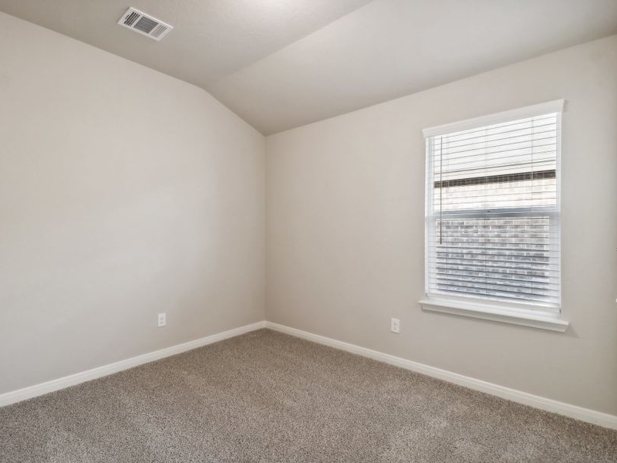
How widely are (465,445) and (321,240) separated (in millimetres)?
2105

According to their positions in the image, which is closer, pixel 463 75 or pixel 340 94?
pixel 463 75

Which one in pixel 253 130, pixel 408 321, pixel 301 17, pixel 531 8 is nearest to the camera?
pixel 531 8

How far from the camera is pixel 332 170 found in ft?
11.5

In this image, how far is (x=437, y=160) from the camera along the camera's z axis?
2843mm

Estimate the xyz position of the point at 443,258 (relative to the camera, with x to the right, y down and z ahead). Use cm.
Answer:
(106, 22, 283)

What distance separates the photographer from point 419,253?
9.56ft

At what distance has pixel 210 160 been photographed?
3.60 meters

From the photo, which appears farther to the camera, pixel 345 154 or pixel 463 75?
pixel 345 154

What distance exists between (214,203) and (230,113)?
985 mm

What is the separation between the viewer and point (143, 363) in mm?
3065

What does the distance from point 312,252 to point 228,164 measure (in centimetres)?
129

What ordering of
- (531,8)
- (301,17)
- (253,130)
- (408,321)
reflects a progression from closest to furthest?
(531,8) < (301,17) < (408,321) < (253,130)

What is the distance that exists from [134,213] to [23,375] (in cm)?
138

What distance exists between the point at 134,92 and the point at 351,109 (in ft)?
6.24

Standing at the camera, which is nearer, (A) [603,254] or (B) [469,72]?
(A) [603,254]

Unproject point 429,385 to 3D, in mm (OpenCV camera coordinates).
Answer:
(906, 1148, 2679)

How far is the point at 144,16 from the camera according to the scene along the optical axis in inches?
93.9

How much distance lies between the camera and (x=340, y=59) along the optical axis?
2.74 metres

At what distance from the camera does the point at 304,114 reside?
11.7ft

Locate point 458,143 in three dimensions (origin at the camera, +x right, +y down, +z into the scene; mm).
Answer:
(1138, -665, 2731)

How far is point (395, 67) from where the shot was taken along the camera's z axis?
2691 mm

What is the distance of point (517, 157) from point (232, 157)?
2.63 m
